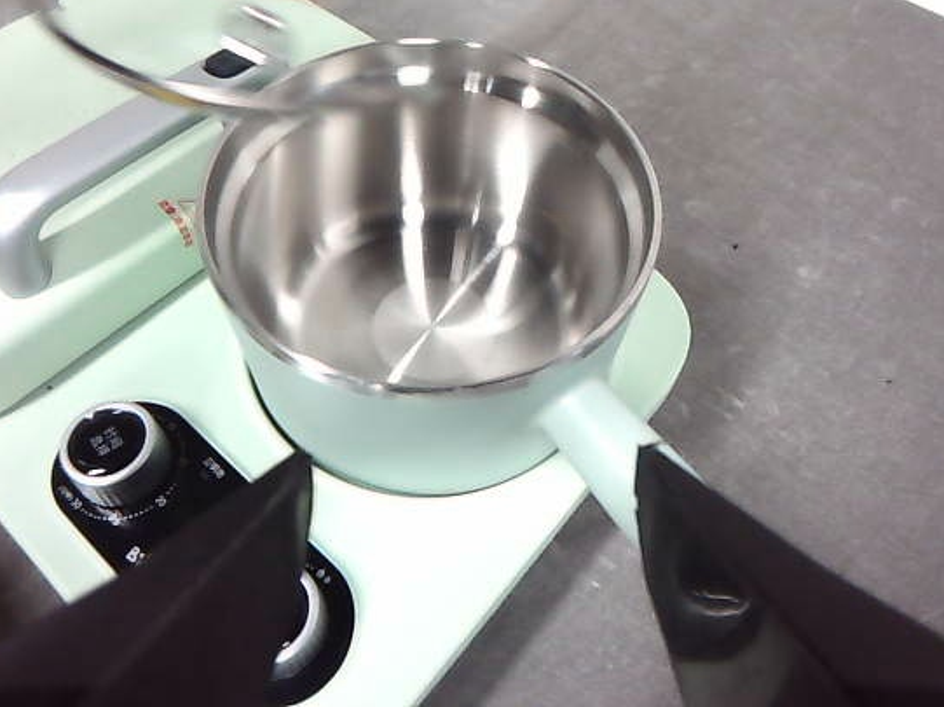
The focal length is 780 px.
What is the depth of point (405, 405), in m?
0.233
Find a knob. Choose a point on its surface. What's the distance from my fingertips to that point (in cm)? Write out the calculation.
Where the fingertips would meet: pixel (479, 474), depth ≈ 12.3 cm
Knob: pixel (116, 453), depth ≈ 27.8 cm
Ahead = object depth − fingertip depth = 27.8 − 12.3 = 15.5 cm
Right of the fingertips ≈ -12.7 cm
Down from the fingertips ≈ 2.9 cm
Total distance = √(ahead² + right² + down²) = √(15.5² + (-12.7)² + 2.9²) = 20.2 cm
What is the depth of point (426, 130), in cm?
32.8
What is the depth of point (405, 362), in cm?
33.1
